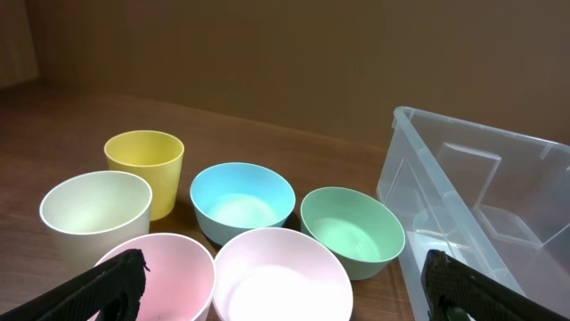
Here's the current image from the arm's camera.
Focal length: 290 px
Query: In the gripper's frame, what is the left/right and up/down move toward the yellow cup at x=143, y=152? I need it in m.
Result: Left by 0.165 m, then down by 0.066 m
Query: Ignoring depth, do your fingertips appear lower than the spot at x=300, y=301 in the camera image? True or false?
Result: False
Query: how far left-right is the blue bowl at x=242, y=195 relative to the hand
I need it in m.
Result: Left by 0.058 m
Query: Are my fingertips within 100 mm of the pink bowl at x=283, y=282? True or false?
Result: False
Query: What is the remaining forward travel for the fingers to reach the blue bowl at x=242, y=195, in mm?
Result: 257 mm
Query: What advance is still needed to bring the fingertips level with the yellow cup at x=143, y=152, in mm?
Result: 234 mm
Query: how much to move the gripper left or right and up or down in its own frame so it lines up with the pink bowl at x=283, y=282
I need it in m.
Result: Left by 0.002 m, then down by 0.158 m
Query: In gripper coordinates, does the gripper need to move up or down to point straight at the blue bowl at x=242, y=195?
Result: Down
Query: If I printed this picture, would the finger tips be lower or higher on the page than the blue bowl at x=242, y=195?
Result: Lower
